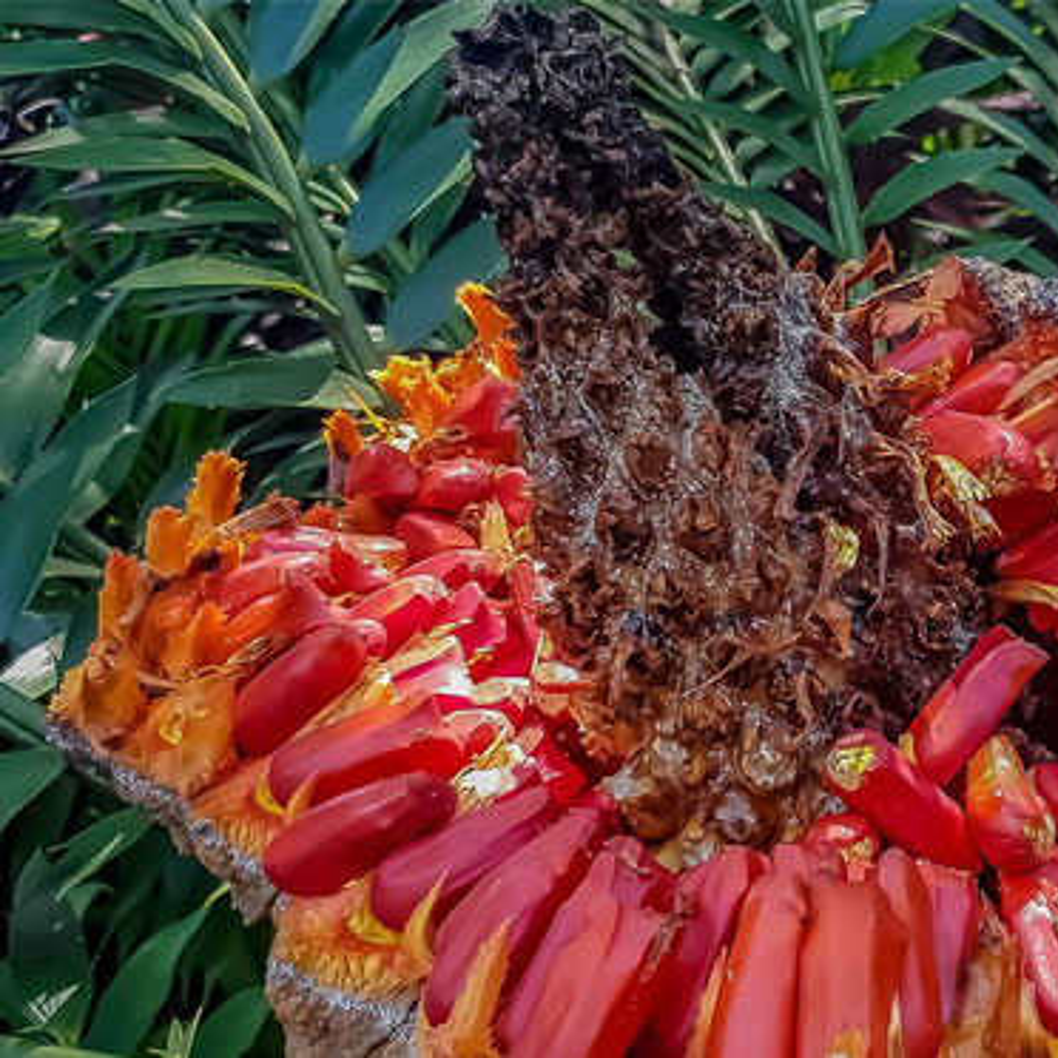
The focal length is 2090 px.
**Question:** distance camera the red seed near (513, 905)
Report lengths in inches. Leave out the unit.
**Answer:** 13.8

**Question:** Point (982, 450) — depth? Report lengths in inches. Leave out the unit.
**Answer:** 15.5

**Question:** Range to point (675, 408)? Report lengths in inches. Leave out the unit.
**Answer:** 14.3

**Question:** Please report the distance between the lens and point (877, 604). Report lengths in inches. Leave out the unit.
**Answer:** 14.7

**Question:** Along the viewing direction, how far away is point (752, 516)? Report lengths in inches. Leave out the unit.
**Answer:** 14.3

